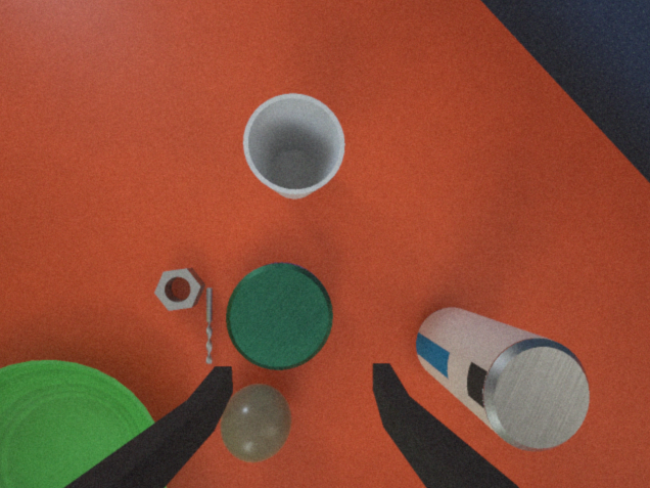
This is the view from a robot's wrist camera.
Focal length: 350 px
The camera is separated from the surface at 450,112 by 13.0 inches.
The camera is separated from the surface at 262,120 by 9.3 inches.
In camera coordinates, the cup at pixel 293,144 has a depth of 11.8 inches.
